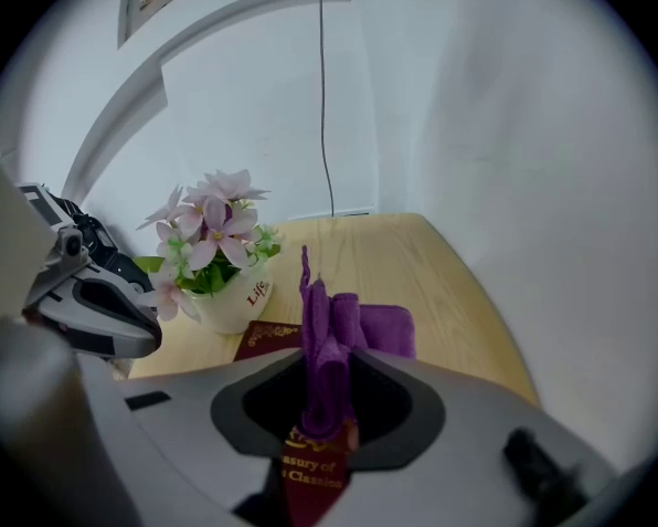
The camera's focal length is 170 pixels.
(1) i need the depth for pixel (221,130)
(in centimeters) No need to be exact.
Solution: 41 centimeters
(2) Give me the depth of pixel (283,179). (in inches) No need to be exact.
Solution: 21 inches
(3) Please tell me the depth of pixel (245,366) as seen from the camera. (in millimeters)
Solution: 70 millimeters
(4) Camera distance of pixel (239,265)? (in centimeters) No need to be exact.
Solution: 15 centimeters
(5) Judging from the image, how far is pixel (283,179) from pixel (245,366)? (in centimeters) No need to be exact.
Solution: 57 centimeters
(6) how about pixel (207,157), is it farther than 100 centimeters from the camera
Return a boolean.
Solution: false
